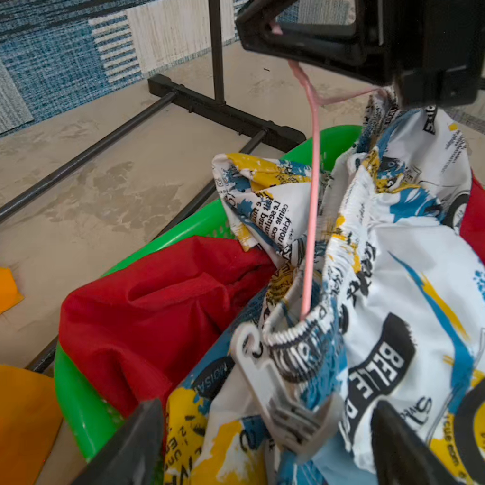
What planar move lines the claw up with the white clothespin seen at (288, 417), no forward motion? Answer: Move the gripper 0.8 cm right and 3.4 cm down.
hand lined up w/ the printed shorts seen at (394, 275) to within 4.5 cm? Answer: No
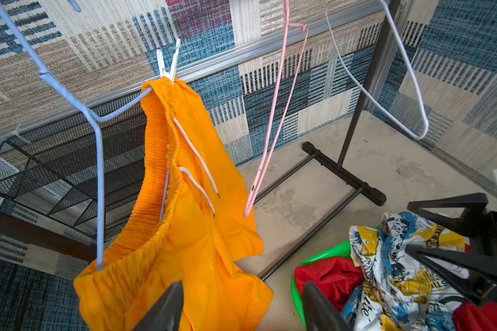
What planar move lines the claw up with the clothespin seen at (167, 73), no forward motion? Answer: Move the gripper 12.5 cm left and 7.3 cm up.
